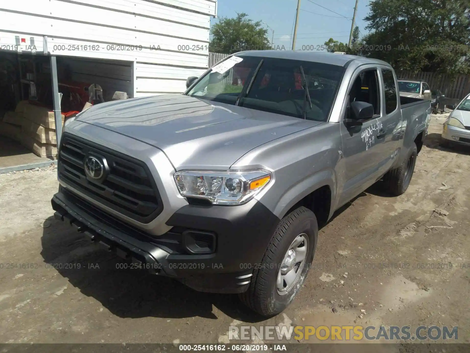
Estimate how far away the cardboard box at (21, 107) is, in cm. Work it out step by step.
Endpoints: (26, 100), (17, 112)
Real size ≈ 29.0 cm
Size in the image = √((26 - 17)² + (112 - 100)²) = 15 px
Focal length ≈ 370 px
Depth = focal length × real size / size in the image = 370 × 29.0 / 15 = 715.3 cm
